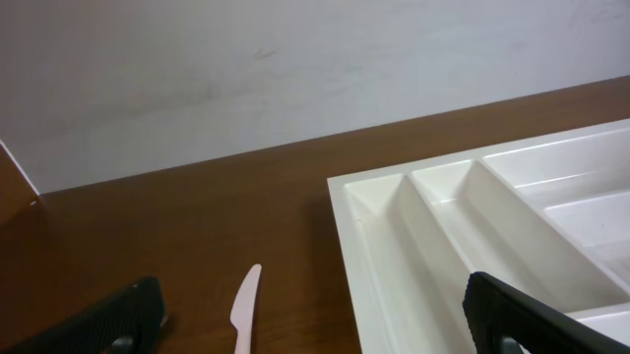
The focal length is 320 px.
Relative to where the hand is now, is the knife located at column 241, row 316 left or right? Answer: left
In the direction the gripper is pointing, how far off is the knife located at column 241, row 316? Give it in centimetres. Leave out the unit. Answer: 14.0
